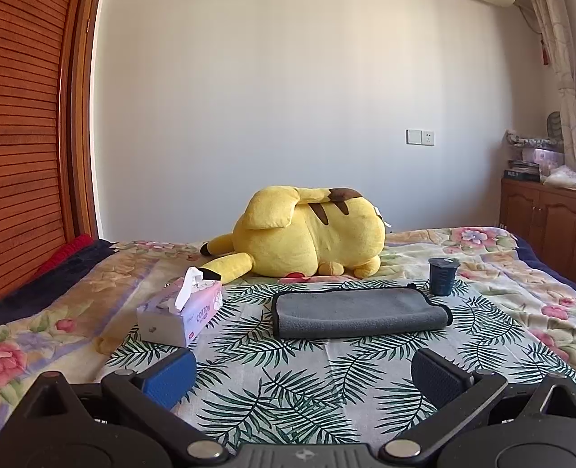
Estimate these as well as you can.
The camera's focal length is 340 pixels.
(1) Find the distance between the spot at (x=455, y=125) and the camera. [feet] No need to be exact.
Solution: 6
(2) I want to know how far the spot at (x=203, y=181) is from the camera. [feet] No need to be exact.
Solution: 6
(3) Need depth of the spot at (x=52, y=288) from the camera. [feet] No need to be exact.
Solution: 2
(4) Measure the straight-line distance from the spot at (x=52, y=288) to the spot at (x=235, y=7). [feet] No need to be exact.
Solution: 6
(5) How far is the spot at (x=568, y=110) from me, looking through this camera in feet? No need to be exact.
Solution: 4
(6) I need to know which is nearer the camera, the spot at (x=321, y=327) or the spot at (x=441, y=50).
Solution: spot at (x=321, y=327)
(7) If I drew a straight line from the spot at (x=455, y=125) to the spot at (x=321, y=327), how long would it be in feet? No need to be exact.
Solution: 6
